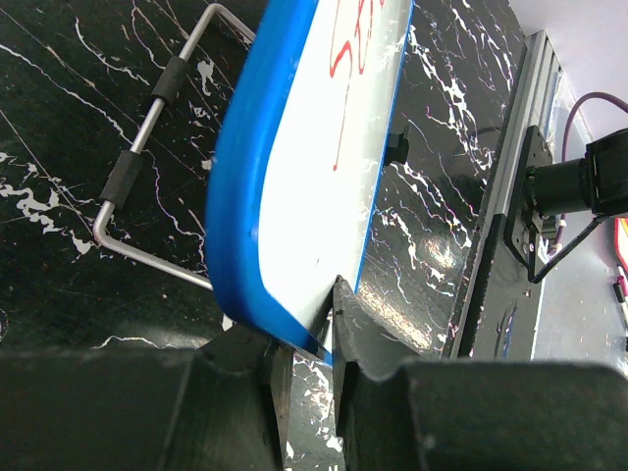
Q1. Please tell me the depth of the spot at (428, 257) as seen from the camera. Use inches. A rough figure will do. Number only.
A1. 13

Q2. Give the depth of the spot at (471, 445) relative to the camera. Use inches. A rough figure will do. Number only.
A2. 1

Q3. Does the spot at (412, 44) or the spot at (385, 308) sit farther from the camera?
A3. spot at (412, 44)

Q4. Which one is farther, camera-wise: the spot at (601, 300) or the spot at (453, 336)?
A4. spot at (601, 300)

Q5. What's the range from the camera to the spot at (539, 248)? Use inches. A rough figure will do. Number only.
A5. 19

